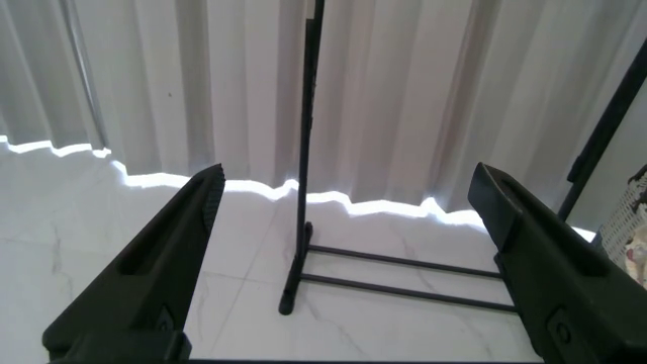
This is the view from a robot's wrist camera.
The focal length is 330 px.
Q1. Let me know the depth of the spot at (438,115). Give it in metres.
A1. About 1.24 m.

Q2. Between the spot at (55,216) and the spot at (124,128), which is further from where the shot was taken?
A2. The spot at (124,128).

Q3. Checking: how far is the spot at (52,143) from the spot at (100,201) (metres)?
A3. About 0.61 m.

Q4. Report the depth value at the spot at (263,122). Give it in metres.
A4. About 1.33 m.

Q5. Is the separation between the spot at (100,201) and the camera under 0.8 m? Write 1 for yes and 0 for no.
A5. 0

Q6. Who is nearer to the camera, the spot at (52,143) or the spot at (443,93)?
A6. The spot at (443,93).

